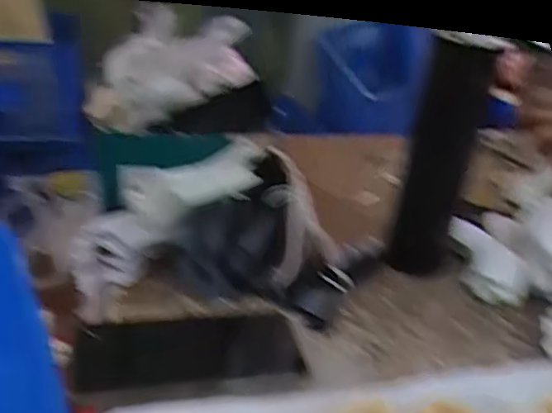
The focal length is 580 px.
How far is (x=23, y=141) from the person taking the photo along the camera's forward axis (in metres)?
1.730

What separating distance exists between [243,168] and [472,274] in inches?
9.64

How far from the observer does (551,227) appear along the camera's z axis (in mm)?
597

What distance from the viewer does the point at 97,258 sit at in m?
0.502

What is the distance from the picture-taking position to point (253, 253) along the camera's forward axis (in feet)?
1.624

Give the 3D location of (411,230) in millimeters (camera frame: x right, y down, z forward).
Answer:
(137, 24, 587)

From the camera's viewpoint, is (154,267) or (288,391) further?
(154,267)

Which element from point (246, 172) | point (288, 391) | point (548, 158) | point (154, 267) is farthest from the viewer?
point (548, 158)

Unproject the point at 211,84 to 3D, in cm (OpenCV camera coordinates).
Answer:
(-7.2, -13.8, 65.7)

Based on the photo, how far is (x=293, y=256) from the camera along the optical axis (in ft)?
1.659

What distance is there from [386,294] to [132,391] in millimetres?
248

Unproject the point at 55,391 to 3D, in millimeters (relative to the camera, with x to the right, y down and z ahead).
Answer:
(-240, 201, 633)

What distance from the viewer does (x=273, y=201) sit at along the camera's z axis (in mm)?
523

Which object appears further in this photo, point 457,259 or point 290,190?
point 457,259

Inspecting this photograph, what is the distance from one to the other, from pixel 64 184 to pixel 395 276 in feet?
2.892

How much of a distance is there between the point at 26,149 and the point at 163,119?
4.373 feet

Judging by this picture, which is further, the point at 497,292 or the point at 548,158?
the point at 548,158

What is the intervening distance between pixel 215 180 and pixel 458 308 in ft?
0.838

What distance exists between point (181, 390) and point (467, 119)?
0.350 meters

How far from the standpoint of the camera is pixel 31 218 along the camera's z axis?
127.3cm

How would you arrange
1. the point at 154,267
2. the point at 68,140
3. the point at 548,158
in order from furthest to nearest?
the point at 68,140, the point at 548,158, the point at 154,267

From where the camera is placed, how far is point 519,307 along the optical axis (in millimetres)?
535

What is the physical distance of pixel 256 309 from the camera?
0.476 metres
